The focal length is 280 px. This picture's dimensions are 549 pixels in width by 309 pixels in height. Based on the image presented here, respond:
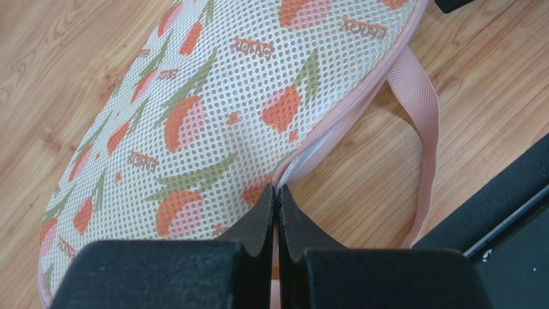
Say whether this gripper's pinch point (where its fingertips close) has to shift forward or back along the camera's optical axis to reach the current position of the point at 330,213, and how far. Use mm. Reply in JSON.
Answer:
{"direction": "forward", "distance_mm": 42}

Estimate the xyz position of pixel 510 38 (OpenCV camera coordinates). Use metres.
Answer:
(0.142, -0.072, 0.168)

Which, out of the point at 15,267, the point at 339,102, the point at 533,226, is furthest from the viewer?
the point at 15,267

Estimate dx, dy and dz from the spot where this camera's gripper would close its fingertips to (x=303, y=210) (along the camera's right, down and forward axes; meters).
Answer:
(0.018, 0.019, 0.048)

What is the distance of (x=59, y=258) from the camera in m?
0.167

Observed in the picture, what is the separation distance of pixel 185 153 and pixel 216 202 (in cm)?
3.0

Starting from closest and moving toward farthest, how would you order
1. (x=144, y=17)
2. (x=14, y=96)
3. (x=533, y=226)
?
1. (x=533, y=226)
2. (x=144, y=17)
3. (x=14, y=96)

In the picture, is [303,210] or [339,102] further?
[303,210]

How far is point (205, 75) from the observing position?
0.144 metres

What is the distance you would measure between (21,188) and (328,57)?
0.340 m

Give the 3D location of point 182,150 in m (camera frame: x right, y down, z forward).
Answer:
(-0.049, -0.003, 0.142)

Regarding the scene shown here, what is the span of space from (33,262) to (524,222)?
15.98 inches

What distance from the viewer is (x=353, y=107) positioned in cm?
13.7

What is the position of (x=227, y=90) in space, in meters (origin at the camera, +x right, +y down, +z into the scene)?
(-0.026, -0.034, 0.140)

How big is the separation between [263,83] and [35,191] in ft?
0.946

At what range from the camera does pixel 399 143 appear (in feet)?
0.598

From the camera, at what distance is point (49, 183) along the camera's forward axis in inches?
10.86

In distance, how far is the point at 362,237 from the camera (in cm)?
18.4

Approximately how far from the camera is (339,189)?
0.626 feet

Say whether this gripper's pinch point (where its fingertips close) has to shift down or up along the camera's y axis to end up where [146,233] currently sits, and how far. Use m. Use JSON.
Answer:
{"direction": "down", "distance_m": 0.021}

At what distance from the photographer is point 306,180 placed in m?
0.198

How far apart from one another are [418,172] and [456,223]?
0.123ft

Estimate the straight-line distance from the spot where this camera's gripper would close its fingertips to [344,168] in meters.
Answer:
0.063

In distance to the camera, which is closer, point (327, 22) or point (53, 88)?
point (327, 22)

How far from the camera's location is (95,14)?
0.915 feet

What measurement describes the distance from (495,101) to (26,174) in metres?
0.416
